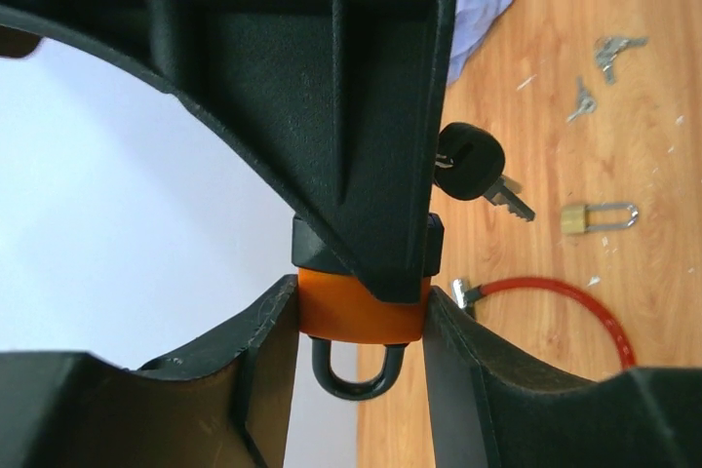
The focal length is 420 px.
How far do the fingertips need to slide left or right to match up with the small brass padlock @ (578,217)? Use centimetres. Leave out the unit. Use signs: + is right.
21.8
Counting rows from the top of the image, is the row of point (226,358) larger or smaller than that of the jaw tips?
larger
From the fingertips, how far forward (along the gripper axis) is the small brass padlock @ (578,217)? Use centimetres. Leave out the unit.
21.8
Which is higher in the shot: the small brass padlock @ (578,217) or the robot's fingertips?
the small brass padlock @ (578,217)
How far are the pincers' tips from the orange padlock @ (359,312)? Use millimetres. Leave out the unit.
21
